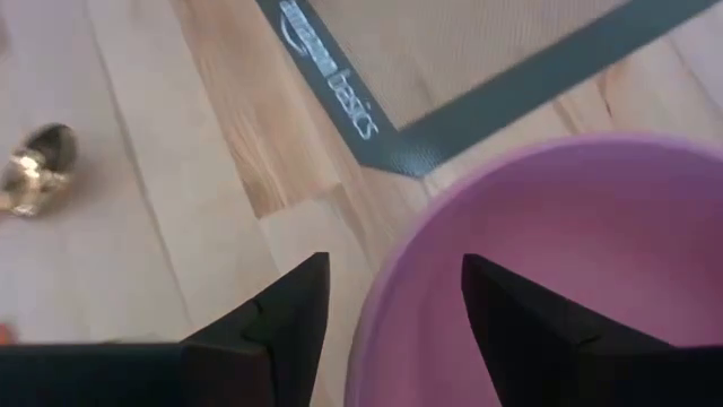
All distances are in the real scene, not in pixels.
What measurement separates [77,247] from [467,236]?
176mm

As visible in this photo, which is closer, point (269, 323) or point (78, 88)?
point (269, 323)

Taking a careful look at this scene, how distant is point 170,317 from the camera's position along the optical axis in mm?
160

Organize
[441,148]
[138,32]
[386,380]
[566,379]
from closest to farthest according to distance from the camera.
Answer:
[566,379], [386,380], [441,148], [138,32]

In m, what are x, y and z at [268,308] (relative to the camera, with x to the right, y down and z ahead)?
(-0.018, 0.020, 0.070)

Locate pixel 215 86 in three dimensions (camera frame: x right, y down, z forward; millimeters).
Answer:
(-76, -62, 188)

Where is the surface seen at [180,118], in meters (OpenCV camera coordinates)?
(-0.092, -0.045, 0.184)

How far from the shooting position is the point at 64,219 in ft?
0.565

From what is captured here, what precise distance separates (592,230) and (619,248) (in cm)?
1.4

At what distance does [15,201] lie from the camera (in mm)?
166

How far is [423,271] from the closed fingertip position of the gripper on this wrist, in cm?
3.5

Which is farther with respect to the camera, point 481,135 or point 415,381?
point 481,135

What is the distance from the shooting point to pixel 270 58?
191 mm

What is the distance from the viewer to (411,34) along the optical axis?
192 mm

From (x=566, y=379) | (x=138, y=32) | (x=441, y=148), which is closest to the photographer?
(x=566, y=379)

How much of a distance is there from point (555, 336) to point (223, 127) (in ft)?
0.555

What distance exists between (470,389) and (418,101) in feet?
0.433

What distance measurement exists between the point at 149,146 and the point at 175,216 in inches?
1.57

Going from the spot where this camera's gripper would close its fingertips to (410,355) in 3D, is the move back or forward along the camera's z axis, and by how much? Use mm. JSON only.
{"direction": "forward", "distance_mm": 32}

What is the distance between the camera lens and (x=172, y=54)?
19.3 cm

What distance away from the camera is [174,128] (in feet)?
0.599

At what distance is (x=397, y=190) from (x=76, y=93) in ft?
0.573

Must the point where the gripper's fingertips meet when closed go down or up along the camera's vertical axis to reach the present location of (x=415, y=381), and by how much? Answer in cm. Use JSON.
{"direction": "down", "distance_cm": 4.9}

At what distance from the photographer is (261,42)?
0.636ft

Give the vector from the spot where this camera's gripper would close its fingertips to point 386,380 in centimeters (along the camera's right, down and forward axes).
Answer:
(-0.2, 4.6, 2.6)

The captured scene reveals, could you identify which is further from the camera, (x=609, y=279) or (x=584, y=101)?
(x=584, y=101)

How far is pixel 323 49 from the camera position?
192mm
